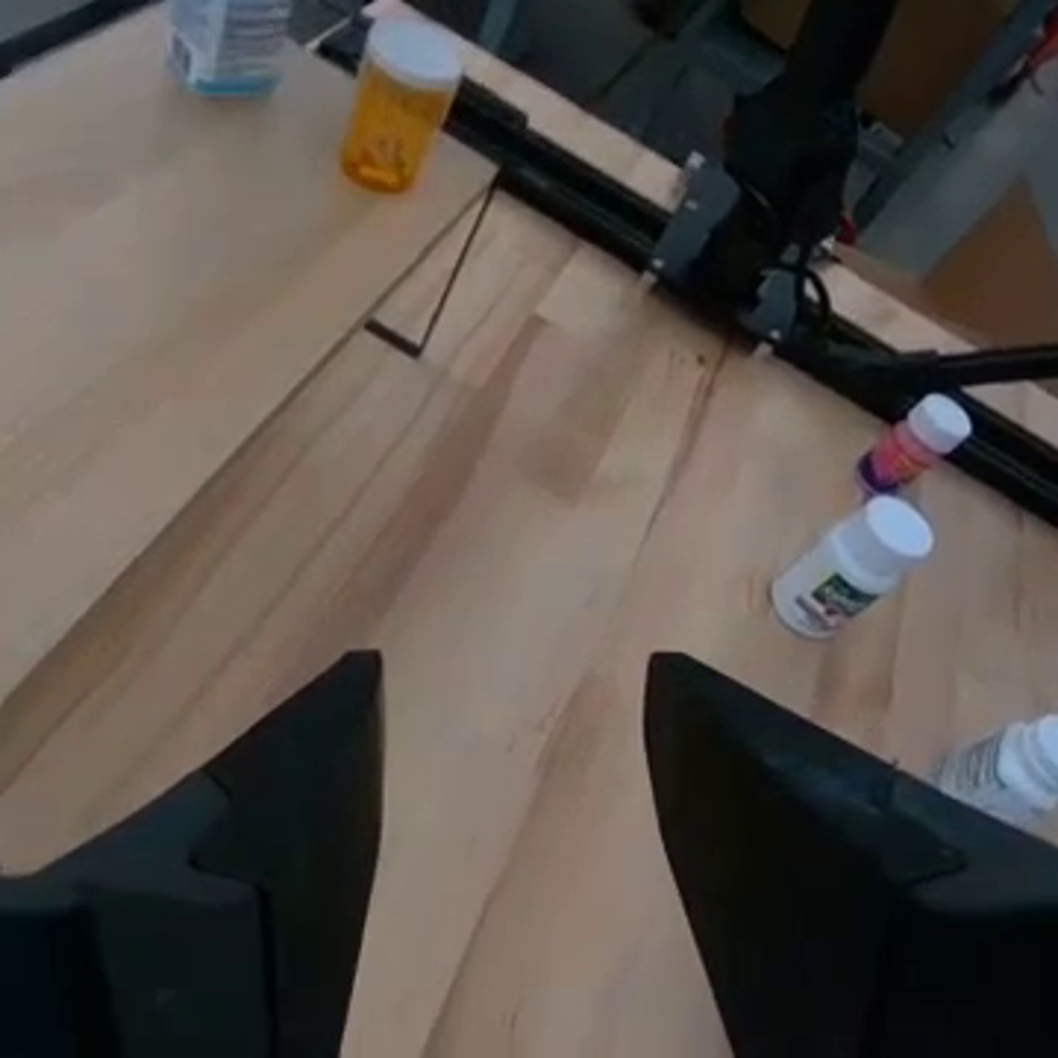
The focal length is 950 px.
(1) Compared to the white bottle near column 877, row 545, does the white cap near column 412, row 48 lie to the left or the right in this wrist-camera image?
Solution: left
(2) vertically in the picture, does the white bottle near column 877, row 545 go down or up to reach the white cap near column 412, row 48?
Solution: up
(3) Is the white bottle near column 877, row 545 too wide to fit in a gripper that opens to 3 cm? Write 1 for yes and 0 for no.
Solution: 1
